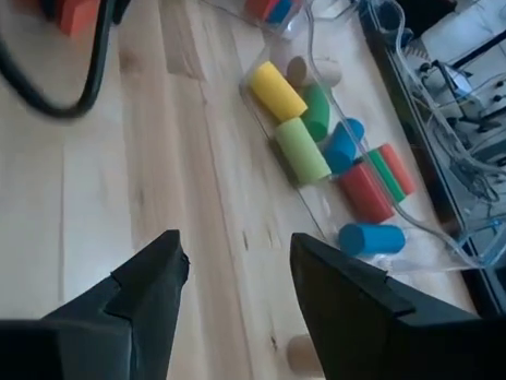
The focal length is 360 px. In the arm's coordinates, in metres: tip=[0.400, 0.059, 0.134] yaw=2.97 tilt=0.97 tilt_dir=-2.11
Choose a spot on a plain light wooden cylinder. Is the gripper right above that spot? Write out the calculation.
Plain light wooden cylinder: pixel (303, 361)
Where the gripper would land: (119, 314)
Offset right in the picture ≈ 0.134 m
Offset up in the picture ≈ -0.023 m
Picture right, in the arm's axes = (cos(yaw), sin(yaw)) = (cos(2.97), sin(2.97)) = (-0.985, 0.171)
Picture up, in the arm's axes = (-sin(yaw), cos(yaw)) = (-0.171, -0.985)
Move = offset right × picture right + offset up × picture up = 0.134 × (-0.985, 0.171) + (-0.023) × (-0.171, -0.985) = (-0.128, 0.046) m
Target = tip + move = (0.400, 0.059) + (-0.128, 0.046) = (0.272, 0.105) m
Distance to move = √((-0.128)² + 0.046²) = 0.136 m
Lined up (within 0.02 m)? 0.136 ≥ 0.02, so no
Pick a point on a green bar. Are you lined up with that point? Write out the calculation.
Green bar: pixel (393, 187)
Where the gripper would land: (119, 314)
Offset right in the picture ≈ 0.263 m
Offset up in the picture ≈ 0.141 m
Picture right, in the arm's axes = (cos(yaw), sin(yaw)) = (cos(2.97), sin(2.97)) = (-0.985, 0.171)
Picture up, in the arm's axes = (-sin(yaw), cos(yaw)) = (-0.171, -0.985)
Move = offset right × picture right + offset up × picture up = 0.263 × (-0.985, 0.171) + 0.141 × (-0.171, -0.985) = (-0.283, -0.094) m
Target = tip + move = (0.400, 0.059) + (-0.283, -0.094) = (0.117, -0.035) m
Distance to move = √((-0.283)² + (-0.094)²) = 0.298 m
Lined up (within 0.02 m)? 0.298 ≥ 0.02, so no
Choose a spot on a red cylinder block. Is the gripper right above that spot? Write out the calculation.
Red cylinder block: pixel (371, 205)
Where the gripper would land: (119, 314)
Offset right in the picture ≈ 0.237 m
Offset up in the picture ≈ 0.119 m
Picture right, in the arm's axes = (cos(yaw), sin(yaw)) = (cos(2.97), sin(2.97)) = (-0.985, 0.171)
Picture up, in the arm's axes = (-sin(yaw), cos(yaw)) = (-0.171, -0.985)
Move = offset right × picture right + offset up × picture up = 0.237 × (-0.985, 0.171) + 0.119 × (-0.171, -0.985) = (-0.254, -0.077) m
Target = tip + move = (0.400, 0.059) + (-0.254, -0.077) = (0.146, -0.018) m
Distance to move = √((-0.254)² + (-0.077)²) = 0.265 m
Lined up (within 0.02 m)? 0.265 ≥ 0.02, so no
